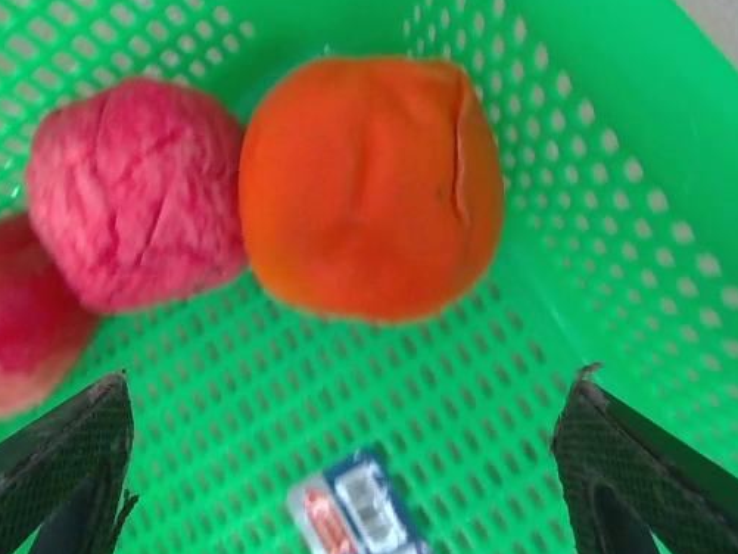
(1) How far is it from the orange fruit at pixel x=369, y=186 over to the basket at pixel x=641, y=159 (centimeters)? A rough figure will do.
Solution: 6cm
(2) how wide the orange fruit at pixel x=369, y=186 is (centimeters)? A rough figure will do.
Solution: 7cm
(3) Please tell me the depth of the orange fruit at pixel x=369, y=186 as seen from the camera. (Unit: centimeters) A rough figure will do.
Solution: 13cm
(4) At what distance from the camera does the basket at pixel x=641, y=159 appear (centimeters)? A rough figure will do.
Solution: 11cm
